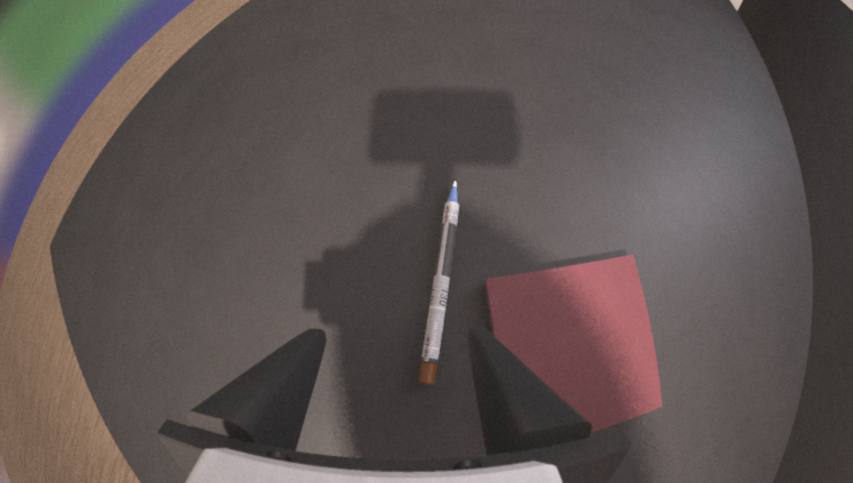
[request] the move, not forward, that aims the claw at the tile @ <582, 335>?
[reply] right 8.9 centimetres and down 2.0 centimetres
[request] Please estimate how far the pen @ <440, 291> lies ahead of the gripper tips along its pointing axis.
[reply] 4.6 centimetres
[request] TCP to pixel <715, 214>, side/vertical/depth components?
[reply] right 22.4 centimetres, up 3.7 centimetres and forward 6.1 centimetres
[request] the depth at the tile @ <582, 335>?
[reply] 13.7 centimetres
[request] my fingertips and pixel <184, 81>: how far apart?
[reply] 42.4 centimetres
[request] Along the line the hand is pointing, how far ahead of the fingertips does pixel <489, 319> lie?
[reply] 4.2 centimetres
